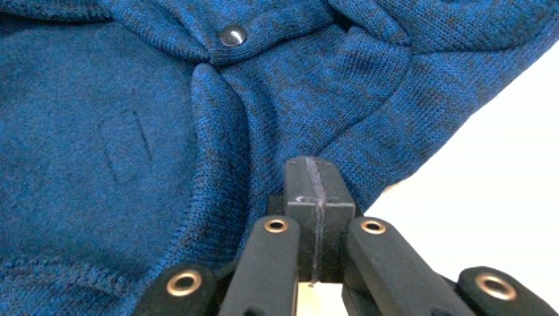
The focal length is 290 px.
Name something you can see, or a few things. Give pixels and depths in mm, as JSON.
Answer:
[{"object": "dark snap button", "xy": [234, 34], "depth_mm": 140}, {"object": "garment", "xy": [133, 132], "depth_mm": 123}]

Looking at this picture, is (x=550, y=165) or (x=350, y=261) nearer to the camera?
(x=350, y=261)

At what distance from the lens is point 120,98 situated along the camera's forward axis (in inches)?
5.41

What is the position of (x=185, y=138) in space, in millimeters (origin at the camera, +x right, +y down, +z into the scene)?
(-37, -7, 113)

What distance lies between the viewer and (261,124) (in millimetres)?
110

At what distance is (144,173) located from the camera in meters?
0.106

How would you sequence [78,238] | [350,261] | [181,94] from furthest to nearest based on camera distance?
[181,94]
[78,238]
[350,261]

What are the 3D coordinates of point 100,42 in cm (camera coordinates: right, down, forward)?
(-10.2, -6.6, 16.3)

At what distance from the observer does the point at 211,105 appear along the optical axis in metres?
0.101

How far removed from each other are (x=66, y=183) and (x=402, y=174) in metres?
0.123

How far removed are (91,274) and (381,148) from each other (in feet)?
0.330

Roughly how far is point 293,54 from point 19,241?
13.2cm

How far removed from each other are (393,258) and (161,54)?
0.151 metres

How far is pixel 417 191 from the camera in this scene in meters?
0.117

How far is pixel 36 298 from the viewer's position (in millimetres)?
86

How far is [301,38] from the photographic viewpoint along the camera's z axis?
0.146m

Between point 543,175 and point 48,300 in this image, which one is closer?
point 48,300

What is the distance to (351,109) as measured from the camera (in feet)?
0.358
